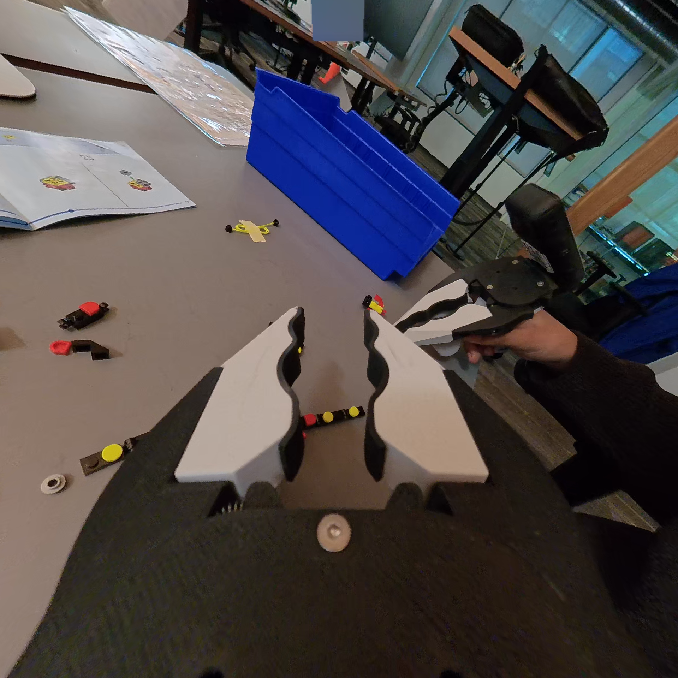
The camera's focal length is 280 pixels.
From where the picture was taken, the spot at pixel 410,650 is about 1.5 in away.
The segment joining the spot at pixel 42,589 and the spot at pixel 306,463 has a length of 4.9 in.
From the lens, the spot at pixel 669,28 is about 139.6 in away.
The scene depth at the spot at pixel 128,374 is 6.7 in.
The vector from the spot at pixel 669,28 to the spot at pixel 182,545 has a length of 263.1 in.
From the lens, the spot at pixel 256,12 is about 68.5 in away.
The z-distance from the camera to the spot at pixel 182,545 is 1.9 in.
Measured in 3D, the distance from the spot at pixel 410,650 to the spot at pixel 256,12 is 106.5 in.
